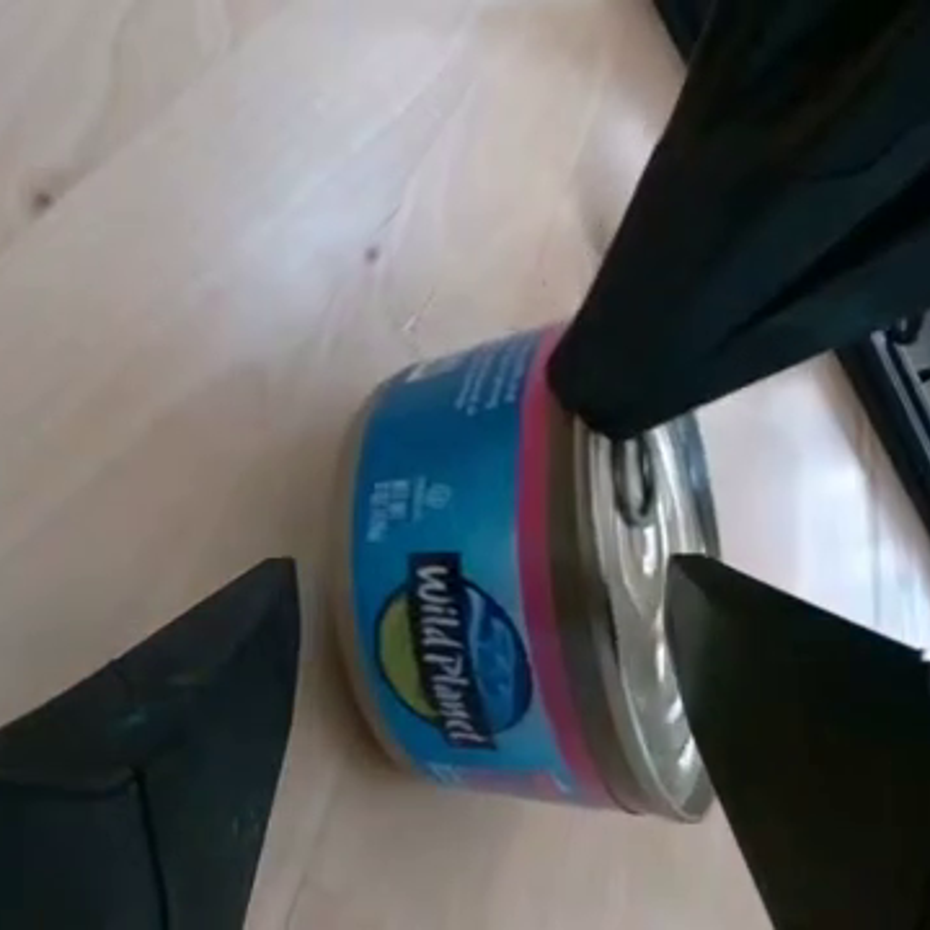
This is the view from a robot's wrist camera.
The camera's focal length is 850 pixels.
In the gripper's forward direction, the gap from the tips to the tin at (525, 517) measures 0.8cm.
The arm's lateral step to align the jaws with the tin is 0.7cm to the right.
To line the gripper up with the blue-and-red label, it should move 0.2cm to the left and 0.6cm down.
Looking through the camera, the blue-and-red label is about 12.1cm away.
